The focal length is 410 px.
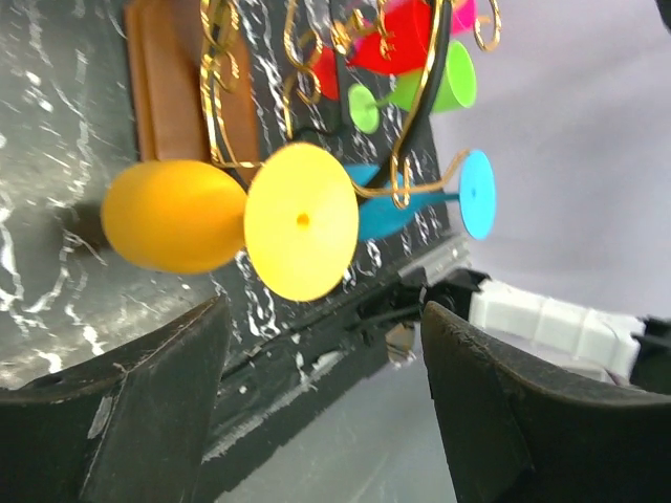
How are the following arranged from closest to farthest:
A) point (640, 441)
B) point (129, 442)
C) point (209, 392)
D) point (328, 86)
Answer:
point (640, 441)
point (129, 442)
point (209, 392)
point (328, 86)

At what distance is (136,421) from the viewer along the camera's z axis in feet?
0.249

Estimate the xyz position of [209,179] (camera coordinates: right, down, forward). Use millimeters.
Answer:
(-70, -44, 243)

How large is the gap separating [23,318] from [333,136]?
16.91 inches

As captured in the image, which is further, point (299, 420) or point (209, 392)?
point (299, 420)

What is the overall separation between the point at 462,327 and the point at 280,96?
477mm

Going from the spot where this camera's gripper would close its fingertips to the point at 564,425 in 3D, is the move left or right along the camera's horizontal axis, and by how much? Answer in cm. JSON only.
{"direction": "right", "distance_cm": 3.4}

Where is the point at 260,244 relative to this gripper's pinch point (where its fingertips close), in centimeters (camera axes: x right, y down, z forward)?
(-2.8, -2.3, 3.2)

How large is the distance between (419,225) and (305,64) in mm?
359

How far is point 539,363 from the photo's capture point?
0.285 feet

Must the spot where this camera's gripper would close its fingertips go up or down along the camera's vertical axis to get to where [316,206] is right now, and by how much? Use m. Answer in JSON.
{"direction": "up", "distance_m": 0.043}

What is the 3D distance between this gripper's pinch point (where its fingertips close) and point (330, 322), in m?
0.434

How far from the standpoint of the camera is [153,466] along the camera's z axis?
0.083 m

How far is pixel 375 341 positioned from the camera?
0.643m

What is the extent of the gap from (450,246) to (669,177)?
0.367m

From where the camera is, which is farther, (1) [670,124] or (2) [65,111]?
(1) [670,124]

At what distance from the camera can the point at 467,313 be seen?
1.874ft

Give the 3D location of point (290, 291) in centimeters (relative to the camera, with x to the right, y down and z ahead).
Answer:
(-1.7, 1.8, 19.2)

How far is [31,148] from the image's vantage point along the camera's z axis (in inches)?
12.78

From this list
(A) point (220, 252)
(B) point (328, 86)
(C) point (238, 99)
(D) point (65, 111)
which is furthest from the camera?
(B) point (328, 86)

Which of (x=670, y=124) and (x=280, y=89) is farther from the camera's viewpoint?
(x=670, y=124)

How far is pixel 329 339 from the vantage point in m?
0.573

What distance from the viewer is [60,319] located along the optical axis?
33.4 centimetres

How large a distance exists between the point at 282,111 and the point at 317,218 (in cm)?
36.0

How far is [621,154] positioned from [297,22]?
21.49 inches

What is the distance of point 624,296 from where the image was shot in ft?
2.337

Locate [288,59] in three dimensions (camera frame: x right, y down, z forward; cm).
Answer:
(-5.1, -25.4, 53.2)
